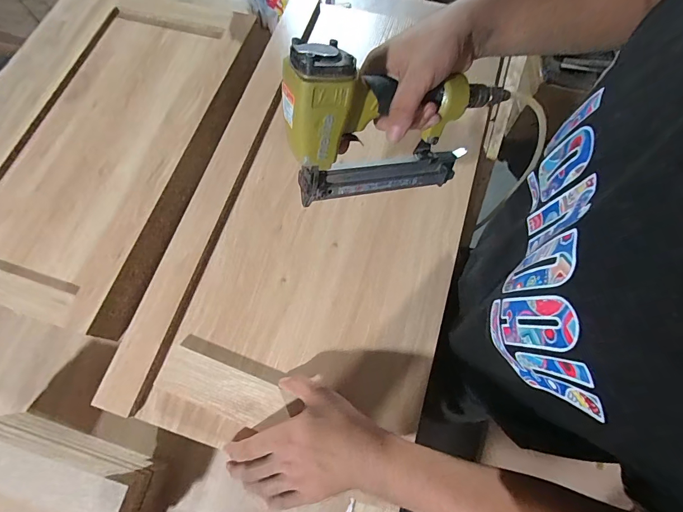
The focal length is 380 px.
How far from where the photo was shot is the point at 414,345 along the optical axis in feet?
1.64

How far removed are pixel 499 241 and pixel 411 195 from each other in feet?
0.55

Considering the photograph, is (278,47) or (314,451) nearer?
(314,451)

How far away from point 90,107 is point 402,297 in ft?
2.60

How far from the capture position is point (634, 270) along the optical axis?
0.21 m

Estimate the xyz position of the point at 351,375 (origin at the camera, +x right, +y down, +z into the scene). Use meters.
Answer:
(0.013, 0.154, 0.488)

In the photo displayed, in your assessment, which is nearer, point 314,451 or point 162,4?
point 314,451

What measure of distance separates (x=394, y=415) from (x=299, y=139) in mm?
342

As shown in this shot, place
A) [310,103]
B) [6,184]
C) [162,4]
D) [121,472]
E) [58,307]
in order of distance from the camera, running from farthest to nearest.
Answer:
1. [162,4]
2. [6,184]
3. [58,307]
4. [121,472]
5. [310,103]

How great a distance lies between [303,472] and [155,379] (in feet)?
0.75

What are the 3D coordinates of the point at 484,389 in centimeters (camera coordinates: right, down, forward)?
(18.7, 17.6, 49.5)

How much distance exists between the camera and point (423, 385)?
48.0cm

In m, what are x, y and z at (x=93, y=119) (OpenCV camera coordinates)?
(-0.534, -0.293, 0.812)

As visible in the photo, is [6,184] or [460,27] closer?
[460,27]

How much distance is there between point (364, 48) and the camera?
0.79 m

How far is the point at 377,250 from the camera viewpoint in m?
0.55

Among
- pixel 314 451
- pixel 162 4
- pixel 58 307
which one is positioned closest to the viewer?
pixel 314 451

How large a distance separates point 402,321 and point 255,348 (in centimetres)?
20.2

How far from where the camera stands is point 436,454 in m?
0.38

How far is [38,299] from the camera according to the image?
65.3cm

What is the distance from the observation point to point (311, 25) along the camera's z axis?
0.71 m

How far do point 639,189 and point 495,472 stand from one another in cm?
29.1

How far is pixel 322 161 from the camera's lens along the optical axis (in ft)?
1.26
